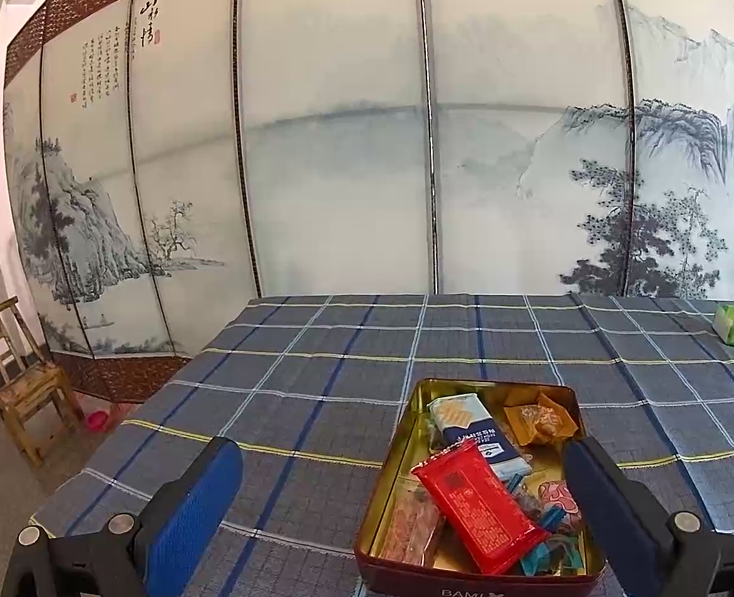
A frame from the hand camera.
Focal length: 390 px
(1) How far is point column 229, row 472 from me, looking through this camera?
Solution: Roughly 0.096 m.
(2) Point column 376, row 401 — depth?
Solution: Roughly 0.471 m.
(3) Compare the depth of point column 383, row 502 and point column 156, row 430; which is closer to the camera?
Solution: Point column 383, row 502.
(4) Based on this photo, what's the distance between point column 538, row 379 and point column 383, row 502?
Solution: Roughly 0.302 m.
(5) What is the depth value of point column 186, row 212?
Solution: Roughly 1.086 m.
(6) Between point column 538, row 379 and point column 419, row 164, which is at greater depth?
Solution: Point column 419, row 164.
